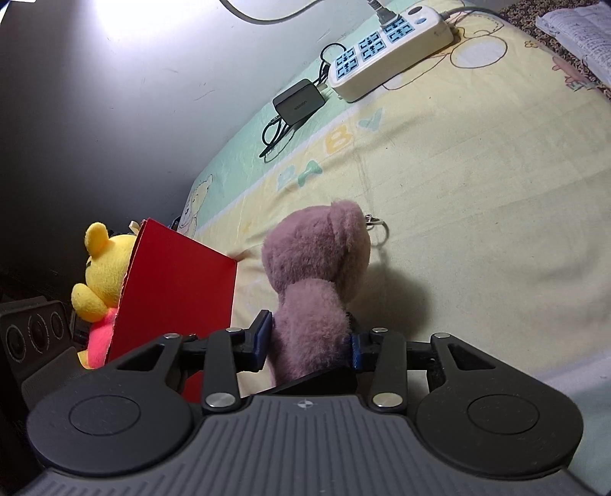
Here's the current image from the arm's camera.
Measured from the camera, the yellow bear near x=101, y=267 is 24 cm away.
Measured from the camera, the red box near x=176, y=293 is 28 cm away.
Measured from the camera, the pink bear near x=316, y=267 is 13 cm away.
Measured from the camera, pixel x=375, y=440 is 4 cm away.
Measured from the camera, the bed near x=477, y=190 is 16 cm away.
